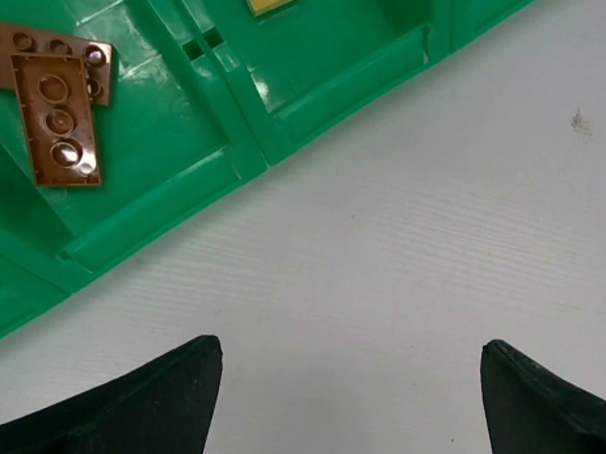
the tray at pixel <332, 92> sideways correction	left by 1.2 cm
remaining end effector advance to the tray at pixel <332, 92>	16.1 cm
